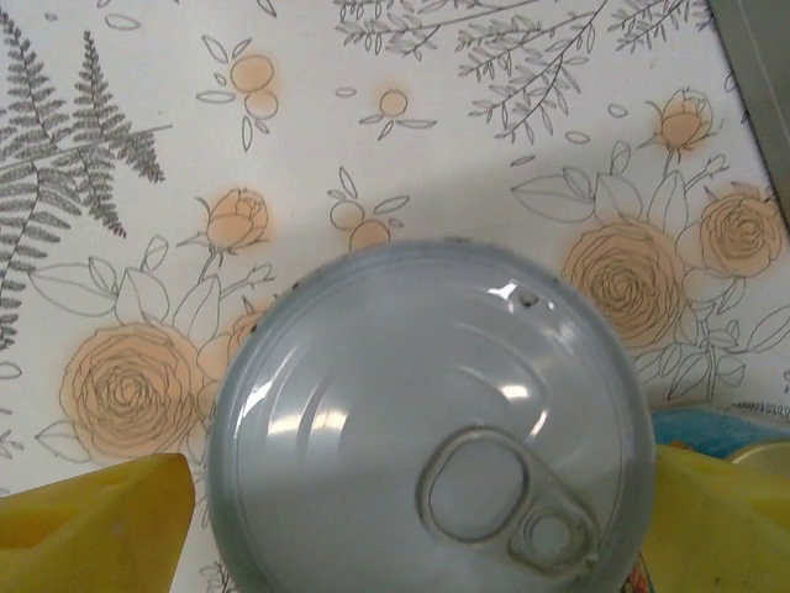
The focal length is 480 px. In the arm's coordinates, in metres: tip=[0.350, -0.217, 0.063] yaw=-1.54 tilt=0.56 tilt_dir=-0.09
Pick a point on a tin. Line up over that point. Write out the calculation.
Tin: at (432, 420)
Spot straight below the gripper: (408, 473)
Gap right in the image: about 0.002 m
Gap up in the image: about 0.013 m
Image right, in the arm's axes = (cos(yaw), sin(yaw)) = (cos(-1.54), sin(-1.54)) = (0.031, -1.000)
Image up, in the arm's axes = (-sin(yaw), cos(yaw)) = (1.000, 0.031)
Move = gap right * image right + gap up * image up = 0.002 * (0.031, -1.000) + 0.013 * (1.000, 0.031) = (0.013, -0.002) m
Goal = tip + move = (0.350, -0.217) + (0.013, -0.002) = (0.363, -0.219) m
Length of the move = sqrt(0.013^2 + (-0.002)^2) = 0.013 m
Lined up before moving (within 0.02 m)? 0.013 < 0.02, so yes
